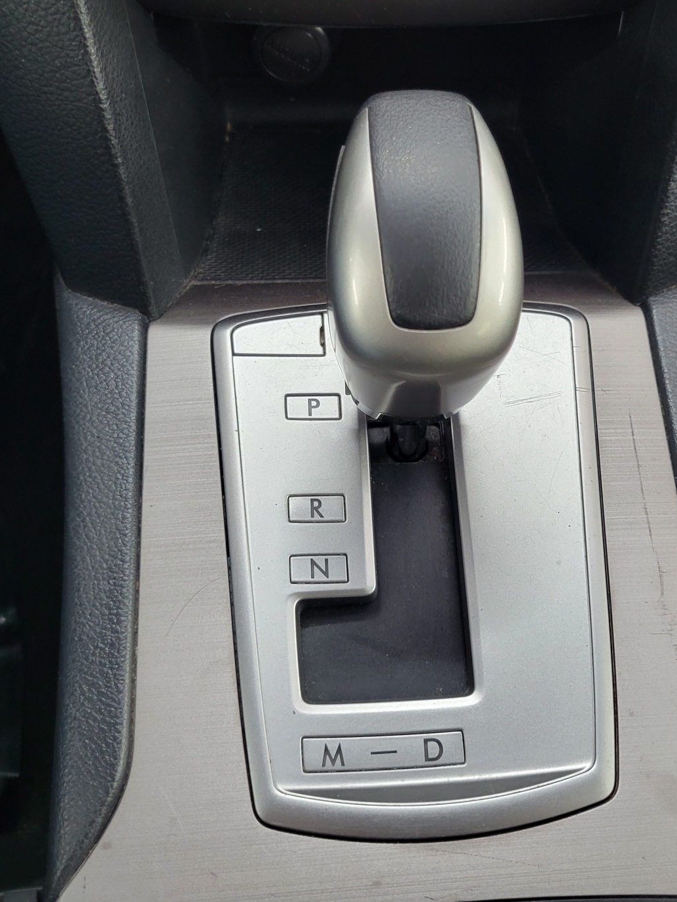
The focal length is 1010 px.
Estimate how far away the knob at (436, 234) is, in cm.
29.8
